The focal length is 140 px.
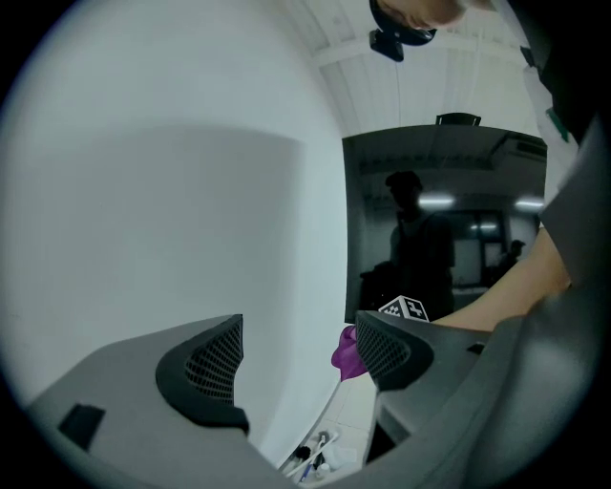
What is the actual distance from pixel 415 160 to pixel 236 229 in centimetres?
59.7

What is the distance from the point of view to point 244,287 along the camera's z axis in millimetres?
287

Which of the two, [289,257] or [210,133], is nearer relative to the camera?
[210,133]

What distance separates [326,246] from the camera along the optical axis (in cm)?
66.2

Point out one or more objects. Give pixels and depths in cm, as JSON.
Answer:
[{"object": "cloth", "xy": [346, 351], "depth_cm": 31.7}, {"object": "TV", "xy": [439, 220], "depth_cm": 33.6}]

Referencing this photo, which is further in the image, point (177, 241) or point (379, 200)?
point (379, 200)

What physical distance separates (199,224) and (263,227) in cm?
15.5

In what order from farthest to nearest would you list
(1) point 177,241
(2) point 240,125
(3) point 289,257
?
(3) point 289,257 → (2) point 240,125 → (1) point 177,241

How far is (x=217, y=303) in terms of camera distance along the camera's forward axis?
228mm

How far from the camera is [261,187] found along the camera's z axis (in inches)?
13.37

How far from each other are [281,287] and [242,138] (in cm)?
39.9

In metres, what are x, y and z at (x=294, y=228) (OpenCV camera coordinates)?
(-0.038, -0.041, 0.457)

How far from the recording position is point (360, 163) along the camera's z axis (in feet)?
1.607

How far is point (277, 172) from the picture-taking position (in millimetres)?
393

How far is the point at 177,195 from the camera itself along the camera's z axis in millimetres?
178

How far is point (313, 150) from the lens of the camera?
59.7 centimetres

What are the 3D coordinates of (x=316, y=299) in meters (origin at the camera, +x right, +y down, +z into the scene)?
(0.041, 0.237, 0.564)

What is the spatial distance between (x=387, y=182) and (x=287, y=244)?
1.273 feet
